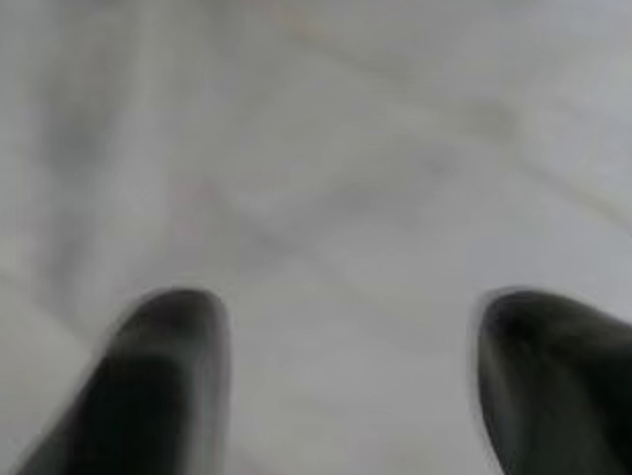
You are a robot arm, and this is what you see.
Tell me if pixel (93, 134) is farther away than pixel (571, 398). Yes or no?
Answer:
Yes
What depth does the camera see pixel (510, 39) at? Give it in cm. Round it. Answer in a sentence.
Answer:
Measured from the camera, pixel (510, 39) is 81 centimeters away.
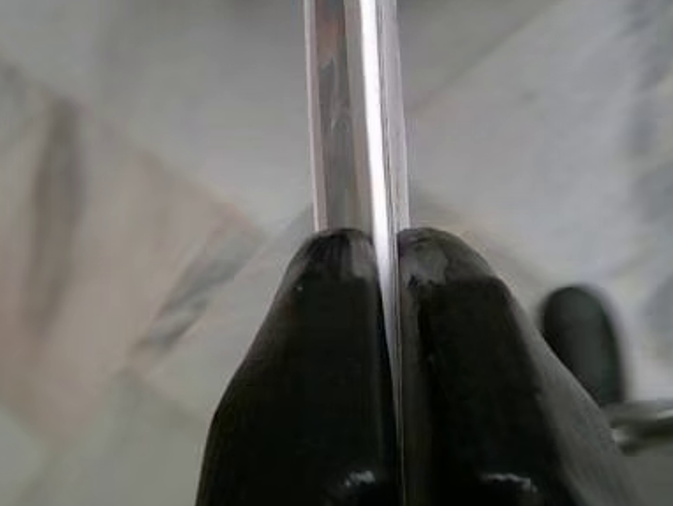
What depth does the camera see pixel (191, 298) at? Give it in cm. Round it. Answer in a sentence.
Answer:
Measured from the camera, pixel (191, 298) is 75 centimeters away.
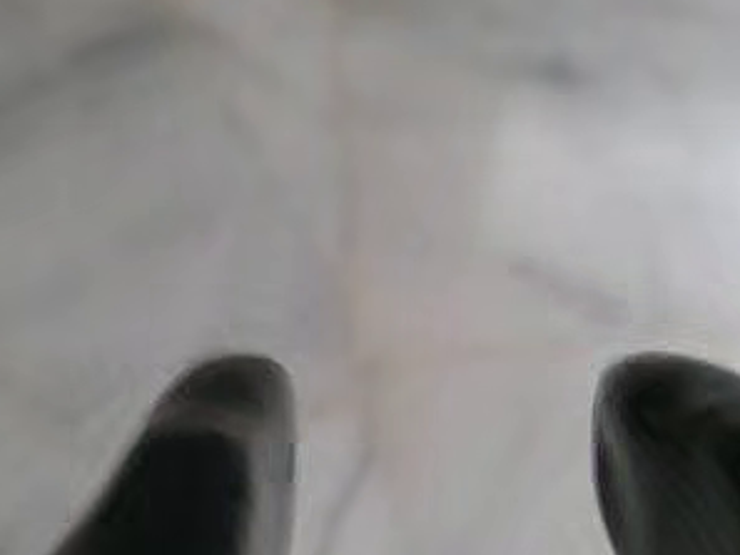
What depth does the camera see pixel (242, 28) at? Give it in cm. Round it. Answer in a sentence.
Answer:
Measured from the camera, pixel (242, 28) is 89 centimeters away.
